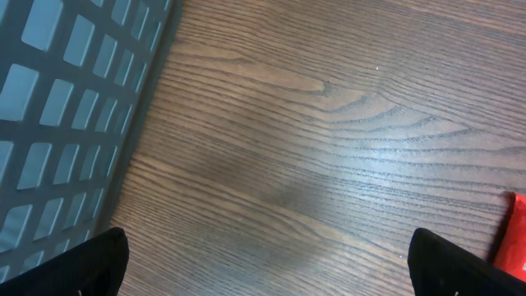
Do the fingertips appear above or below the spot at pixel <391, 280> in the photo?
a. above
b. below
a.

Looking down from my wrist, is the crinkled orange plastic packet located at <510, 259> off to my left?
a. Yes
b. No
b.

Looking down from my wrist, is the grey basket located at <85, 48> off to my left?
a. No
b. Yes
b.

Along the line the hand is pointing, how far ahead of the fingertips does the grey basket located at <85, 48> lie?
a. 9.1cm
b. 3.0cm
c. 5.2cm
a.

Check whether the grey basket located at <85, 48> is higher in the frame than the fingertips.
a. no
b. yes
b.

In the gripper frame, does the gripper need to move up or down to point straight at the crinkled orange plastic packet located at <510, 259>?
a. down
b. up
a.

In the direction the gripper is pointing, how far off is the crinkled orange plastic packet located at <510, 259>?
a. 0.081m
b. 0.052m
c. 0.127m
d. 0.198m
a.

